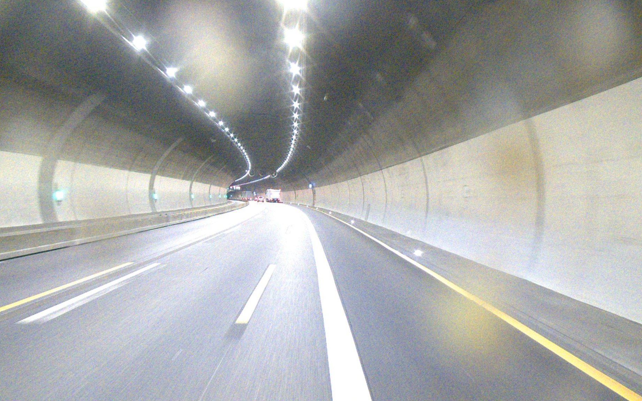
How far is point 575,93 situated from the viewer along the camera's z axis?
876cm

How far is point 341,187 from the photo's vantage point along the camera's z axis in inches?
2261

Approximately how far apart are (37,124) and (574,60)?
22.6 m

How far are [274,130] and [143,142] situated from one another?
19.6 meters

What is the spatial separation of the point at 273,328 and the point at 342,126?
27.9m

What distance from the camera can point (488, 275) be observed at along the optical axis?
38.0 ft

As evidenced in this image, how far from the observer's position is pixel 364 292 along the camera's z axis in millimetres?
9480

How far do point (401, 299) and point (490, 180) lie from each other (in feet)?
19.6

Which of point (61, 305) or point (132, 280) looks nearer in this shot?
point (61, 305)

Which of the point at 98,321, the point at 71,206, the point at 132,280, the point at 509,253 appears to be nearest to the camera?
the point at 98,321

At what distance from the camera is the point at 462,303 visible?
859 centimetres

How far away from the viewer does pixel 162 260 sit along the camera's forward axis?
13.7 metres

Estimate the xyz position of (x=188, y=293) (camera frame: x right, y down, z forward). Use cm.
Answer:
(-211, 142, 904)

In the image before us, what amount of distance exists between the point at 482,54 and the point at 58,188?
78.5ft

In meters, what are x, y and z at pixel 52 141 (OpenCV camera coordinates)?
(-12.60, -2.64, 26.55)

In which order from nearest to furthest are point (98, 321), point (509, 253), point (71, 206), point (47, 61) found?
1. point (98, 321)
2. point (509, 253)
3. point (47, 61)
4. point (71, 206)

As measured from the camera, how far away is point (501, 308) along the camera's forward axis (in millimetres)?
8021

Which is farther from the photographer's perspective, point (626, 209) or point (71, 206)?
point (71, 206)

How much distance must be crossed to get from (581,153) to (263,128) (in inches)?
1881

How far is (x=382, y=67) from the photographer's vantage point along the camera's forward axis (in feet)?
58.8

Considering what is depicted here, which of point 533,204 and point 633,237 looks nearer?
point 633,237

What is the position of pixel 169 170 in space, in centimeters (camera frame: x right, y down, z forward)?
(-1386, -262, 5166)

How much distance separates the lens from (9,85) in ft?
67.3
